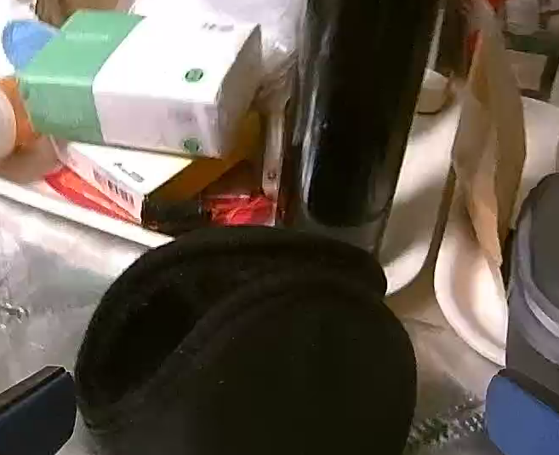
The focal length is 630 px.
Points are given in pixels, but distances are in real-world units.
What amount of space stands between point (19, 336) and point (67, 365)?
0.033m

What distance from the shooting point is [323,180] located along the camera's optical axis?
0.333 m

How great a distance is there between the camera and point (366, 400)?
0.247m

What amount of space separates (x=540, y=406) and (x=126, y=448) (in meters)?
0.180

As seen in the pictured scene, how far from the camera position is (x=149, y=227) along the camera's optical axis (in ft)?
1.205

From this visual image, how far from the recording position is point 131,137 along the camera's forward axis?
36.9 cm

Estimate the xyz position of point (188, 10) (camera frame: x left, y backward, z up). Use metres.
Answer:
(0.063, -0.420, 0.148)

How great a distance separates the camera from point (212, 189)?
38.1 cm

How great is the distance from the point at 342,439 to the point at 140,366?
0.088 metres

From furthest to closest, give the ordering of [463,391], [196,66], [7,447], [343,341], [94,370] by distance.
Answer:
[196,66]
[463,391]
[94,370]
[343,341]
[7,447]

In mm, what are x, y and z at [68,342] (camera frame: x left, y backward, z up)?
(109, -316, -59)

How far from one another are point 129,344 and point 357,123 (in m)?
0.148

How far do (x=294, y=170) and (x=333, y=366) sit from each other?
13.7 centimetres

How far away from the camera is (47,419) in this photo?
111mm

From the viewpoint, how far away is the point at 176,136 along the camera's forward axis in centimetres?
36.0

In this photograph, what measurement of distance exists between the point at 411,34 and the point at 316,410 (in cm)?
16.6

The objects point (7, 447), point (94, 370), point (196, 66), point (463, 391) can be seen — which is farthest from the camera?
point (196, 66)

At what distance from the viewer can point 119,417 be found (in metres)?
0.240

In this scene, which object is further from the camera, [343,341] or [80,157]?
[80,157]

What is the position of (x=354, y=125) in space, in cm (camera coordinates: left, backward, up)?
(-3.6, -30.7, 4.9)

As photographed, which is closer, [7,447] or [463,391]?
[7,447]

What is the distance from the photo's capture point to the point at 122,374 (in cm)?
26.2

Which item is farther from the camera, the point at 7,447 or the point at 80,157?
the point at 80,157
